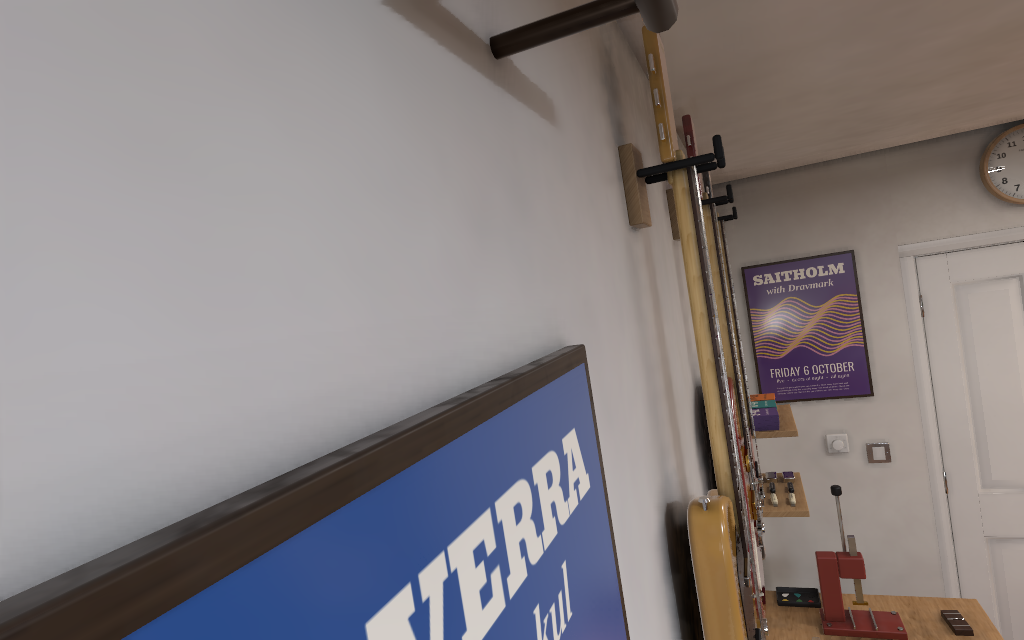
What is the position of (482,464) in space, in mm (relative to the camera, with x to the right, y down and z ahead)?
(-12, 61, 247)

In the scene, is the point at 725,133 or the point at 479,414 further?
the point at 725,133

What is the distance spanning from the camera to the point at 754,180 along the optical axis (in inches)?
101.52

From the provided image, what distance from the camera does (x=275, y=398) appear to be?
168 millimetres

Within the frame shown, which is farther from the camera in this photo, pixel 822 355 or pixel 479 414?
pixel 822 355

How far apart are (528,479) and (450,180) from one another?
15.3cm

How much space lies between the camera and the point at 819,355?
8.300ft

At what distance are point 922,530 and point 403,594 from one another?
2.98m

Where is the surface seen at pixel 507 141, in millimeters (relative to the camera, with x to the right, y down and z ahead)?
(-3, -113, 371)

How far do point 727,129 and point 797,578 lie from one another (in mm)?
2105

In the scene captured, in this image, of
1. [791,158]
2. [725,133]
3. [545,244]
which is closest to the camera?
[545,244]

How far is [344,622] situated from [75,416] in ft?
0.28

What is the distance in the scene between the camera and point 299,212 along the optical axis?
0.19 m

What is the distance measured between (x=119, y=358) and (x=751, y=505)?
120.9cm

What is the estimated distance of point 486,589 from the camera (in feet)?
0.77

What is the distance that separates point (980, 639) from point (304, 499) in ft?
7.66

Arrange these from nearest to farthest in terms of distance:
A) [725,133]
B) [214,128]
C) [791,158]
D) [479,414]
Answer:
[214,128]
[479,414]
[725,133]
[791,158]

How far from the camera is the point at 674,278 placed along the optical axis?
3.585 ft

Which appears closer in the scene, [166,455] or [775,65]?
[166,455]

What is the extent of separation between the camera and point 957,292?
2366 millimetres

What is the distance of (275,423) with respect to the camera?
167 millimetres

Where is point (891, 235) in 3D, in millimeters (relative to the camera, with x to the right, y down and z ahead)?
(1559, -347, 2406)

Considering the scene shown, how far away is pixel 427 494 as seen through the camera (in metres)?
0.21
